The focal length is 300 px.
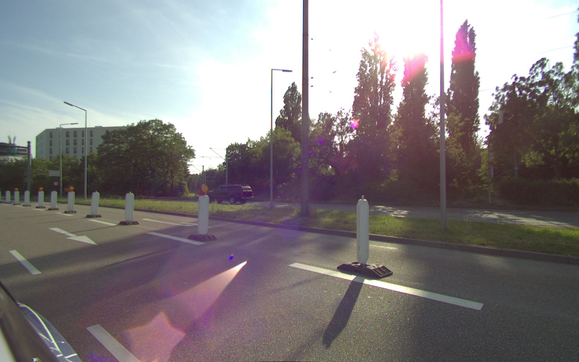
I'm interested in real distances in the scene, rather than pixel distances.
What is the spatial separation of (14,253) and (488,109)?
29.9m

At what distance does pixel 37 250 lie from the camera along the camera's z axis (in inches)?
285

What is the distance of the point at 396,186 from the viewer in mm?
28396

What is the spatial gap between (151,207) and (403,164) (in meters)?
34.6

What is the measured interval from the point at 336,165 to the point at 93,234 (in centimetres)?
3100

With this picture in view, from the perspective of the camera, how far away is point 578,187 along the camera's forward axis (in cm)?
2045

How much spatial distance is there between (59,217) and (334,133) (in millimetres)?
28041

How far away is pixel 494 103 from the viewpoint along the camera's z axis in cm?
2209

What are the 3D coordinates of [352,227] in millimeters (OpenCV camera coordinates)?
(2015, 1374, 9018)

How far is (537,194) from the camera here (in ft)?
71.4

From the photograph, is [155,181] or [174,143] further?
[174,143]

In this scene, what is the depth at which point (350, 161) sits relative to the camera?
116 ft

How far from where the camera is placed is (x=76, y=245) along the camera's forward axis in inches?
301

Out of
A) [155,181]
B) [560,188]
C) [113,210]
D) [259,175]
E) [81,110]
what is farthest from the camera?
[259,175]

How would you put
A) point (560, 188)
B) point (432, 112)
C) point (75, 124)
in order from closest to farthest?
point (560, 188)
point (432, 112)
point (75, 124)

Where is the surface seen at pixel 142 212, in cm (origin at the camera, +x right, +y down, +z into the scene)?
(-812, 181, 1715)

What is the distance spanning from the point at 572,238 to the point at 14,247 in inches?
516

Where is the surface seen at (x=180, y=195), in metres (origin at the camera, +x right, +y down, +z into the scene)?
(-17.54, 2.55, 50.43)

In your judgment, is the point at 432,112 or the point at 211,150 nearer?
the point at 432,112

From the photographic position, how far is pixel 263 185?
40.5 meters

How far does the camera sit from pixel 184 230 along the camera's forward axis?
992 centimetres

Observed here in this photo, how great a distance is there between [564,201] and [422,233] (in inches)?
812

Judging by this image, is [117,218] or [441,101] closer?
[441,101]
